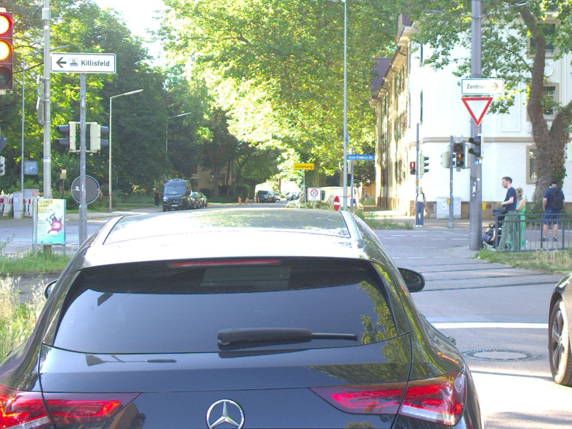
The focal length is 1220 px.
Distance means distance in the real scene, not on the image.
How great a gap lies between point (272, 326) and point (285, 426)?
0.38m

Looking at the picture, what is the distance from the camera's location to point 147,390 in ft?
12.1

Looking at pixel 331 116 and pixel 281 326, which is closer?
pixel 281 326

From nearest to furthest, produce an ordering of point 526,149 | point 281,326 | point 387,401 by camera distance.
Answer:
point 387,401
point 281,326
point 526,149

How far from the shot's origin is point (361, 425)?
3657 mm

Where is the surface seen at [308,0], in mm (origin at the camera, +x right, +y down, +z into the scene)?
(1171, -11013, 63416)

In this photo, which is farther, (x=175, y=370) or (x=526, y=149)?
(x=526, y=149)

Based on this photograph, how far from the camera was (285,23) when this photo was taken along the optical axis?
6161 centimetres

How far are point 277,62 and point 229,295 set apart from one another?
5886 centimetres

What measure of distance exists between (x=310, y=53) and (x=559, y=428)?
54202 millimetres

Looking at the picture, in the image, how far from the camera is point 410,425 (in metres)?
3.66

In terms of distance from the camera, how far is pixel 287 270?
4.07m

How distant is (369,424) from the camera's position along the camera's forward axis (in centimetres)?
366

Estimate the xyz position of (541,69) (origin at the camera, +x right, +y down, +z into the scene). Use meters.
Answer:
(9.83, -5.53, 47.04)

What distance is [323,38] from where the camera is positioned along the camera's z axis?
62.5m

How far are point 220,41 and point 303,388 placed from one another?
217 ft

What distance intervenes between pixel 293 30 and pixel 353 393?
58.2 meters

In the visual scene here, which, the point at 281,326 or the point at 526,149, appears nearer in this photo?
the point at 281,326

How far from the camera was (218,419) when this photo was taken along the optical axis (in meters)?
3.57

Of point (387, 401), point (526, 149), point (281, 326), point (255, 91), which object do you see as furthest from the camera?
point (255, 91)

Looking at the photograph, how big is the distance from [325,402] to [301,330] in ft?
1.27

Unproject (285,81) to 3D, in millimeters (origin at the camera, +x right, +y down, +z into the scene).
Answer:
(-26, -7220, 67085)

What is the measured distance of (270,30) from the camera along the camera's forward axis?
201 feet
